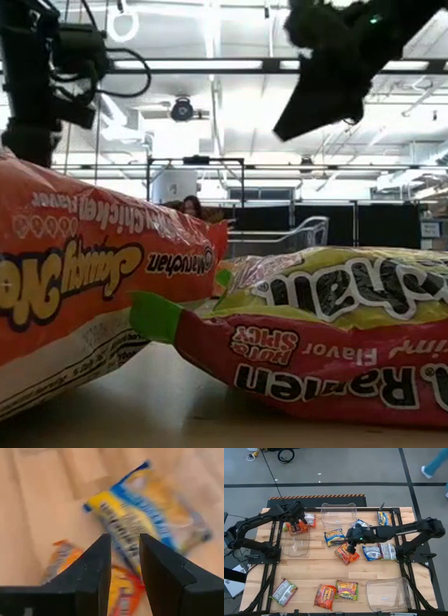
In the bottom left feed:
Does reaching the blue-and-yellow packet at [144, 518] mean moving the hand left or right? Right.
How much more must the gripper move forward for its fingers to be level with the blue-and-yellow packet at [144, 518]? About 5.8in.
